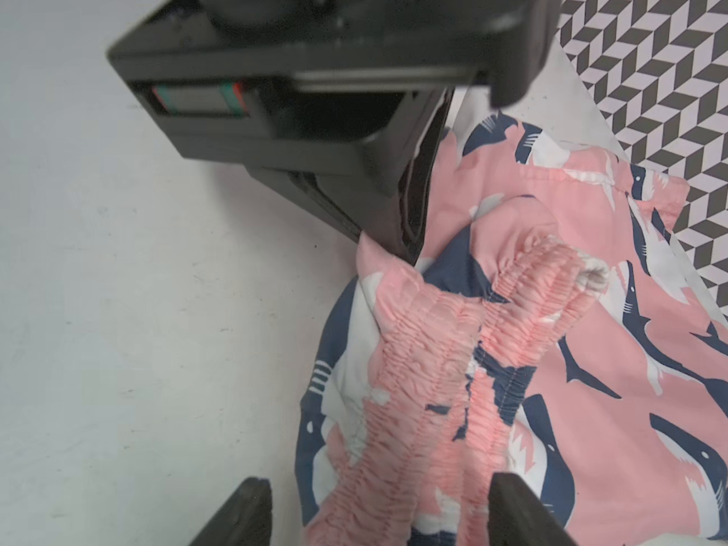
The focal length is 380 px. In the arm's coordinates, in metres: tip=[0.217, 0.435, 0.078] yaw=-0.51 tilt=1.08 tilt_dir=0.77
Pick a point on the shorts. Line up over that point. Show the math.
Shorts: pixel (608, 386)
Going straight down, the gripper lands at: (303, 485)
Gap right in the image ≈ 0.169 m
Gap up in the image ≈ 0.048 m
Image right, in the arm's axes = (cos(yaw), sin(yaw)) = (cos(-0.51), sin(-0.51)) = (0.873, -0.488)
Image up, in the arm's axes = (-sin(yaw), cos(yaw)) = (0.488, 0.873)
Move = gap right · image right + gap up · image up = 0.169 · (0.873, -0.488) + 0.048 · (0.488, 0.873) = (0.171, -0.041) m
Target = tip + move = (0.217, 0.435) + (0.171, -0.041) = (0.388, 0.394) m
Distance to move = √(0.171² + (-0.041)²) = 0.176 m
Lined up before moving (within 0.02 m)? 0.176 ≥ 0.02, so no
